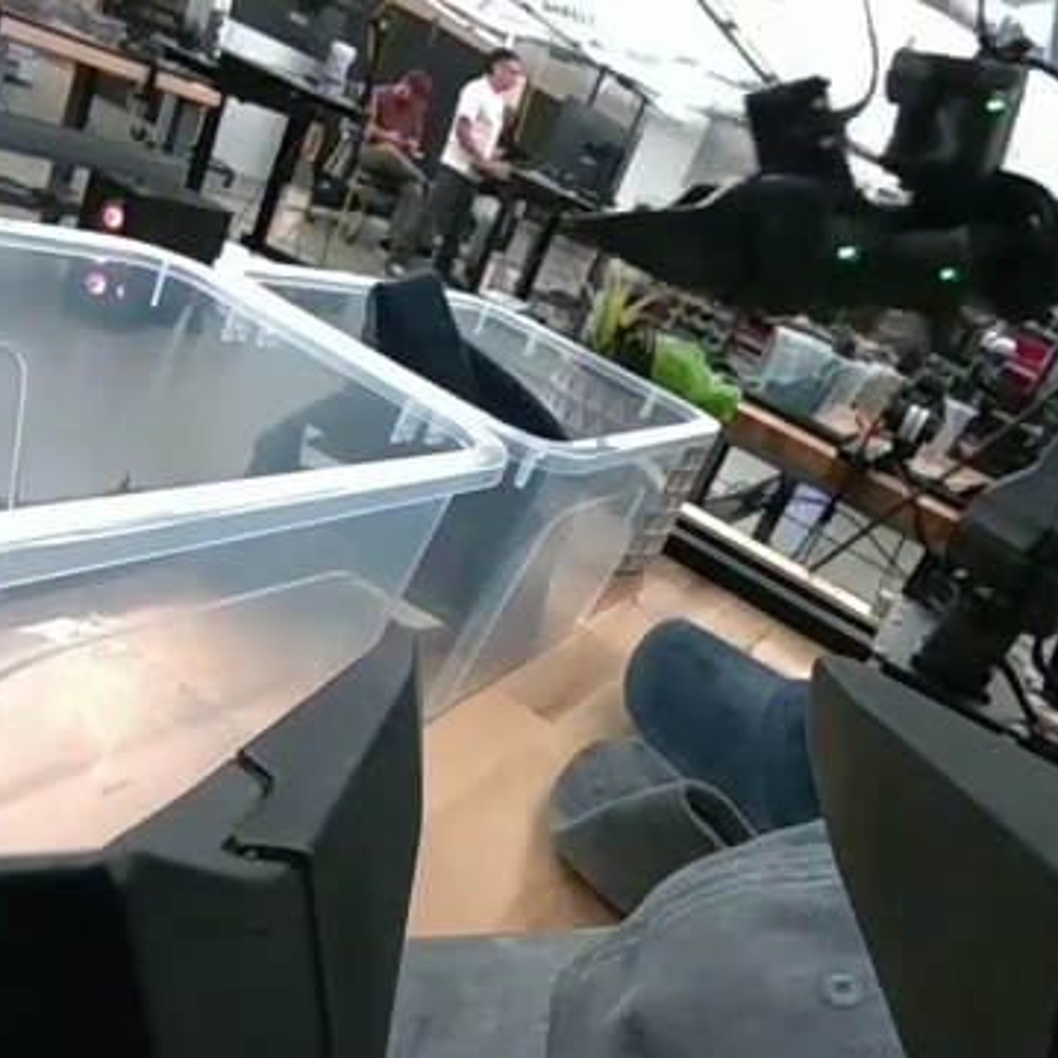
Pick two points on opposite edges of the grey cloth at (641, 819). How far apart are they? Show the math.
Real size ≈ 5.7 cm
Endpoints: (584, 877), (682, 779)
Apparent size = √((682 − 584)² + (877 − 779)²) = 139 px
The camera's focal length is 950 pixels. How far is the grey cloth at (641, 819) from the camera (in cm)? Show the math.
Distance = focal length × real size / apparent size = 950 × 5.7 / 139 = 39.0 cm
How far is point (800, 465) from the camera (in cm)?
208.8
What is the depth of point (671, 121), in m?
4.223
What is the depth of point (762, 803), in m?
0.456
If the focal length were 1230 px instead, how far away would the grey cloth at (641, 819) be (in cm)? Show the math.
Distance = focal length × real size / apparent size = 1230 × 5.7 / 139 = 50.4 cm
